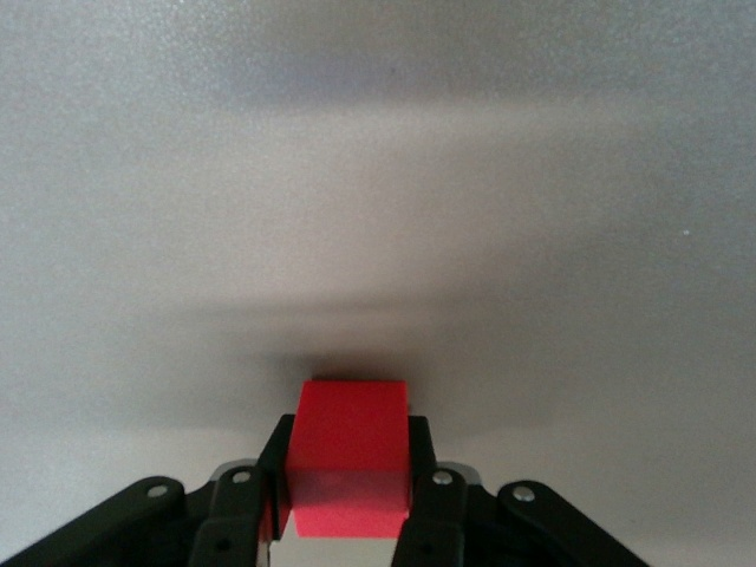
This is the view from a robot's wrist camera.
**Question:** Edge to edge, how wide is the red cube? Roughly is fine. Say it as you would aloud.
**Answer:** three centimetres

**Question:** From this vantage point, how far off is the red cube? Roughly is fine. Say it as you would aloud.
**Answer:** twelve centimetres

